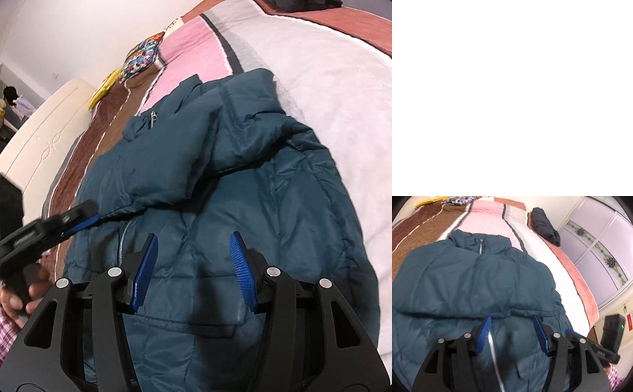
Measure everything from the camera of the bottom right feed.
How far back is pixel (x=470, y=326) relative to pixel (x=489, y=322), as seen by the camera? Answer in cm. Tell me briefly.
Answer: The camera's distance to pixel (x=470, y=326) is greater than its distance to pixel (x=489, y=322) by 3.2 cm.
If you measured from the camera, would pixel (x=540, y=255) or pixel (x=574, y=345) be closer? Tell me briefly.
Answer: In the depth comparison of pixel (x=540, y=255) and pixel (x=574, y=345), the closer one is pixel (x=574, y=345).
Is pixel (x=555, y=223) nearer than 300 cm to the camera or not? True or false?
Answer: True
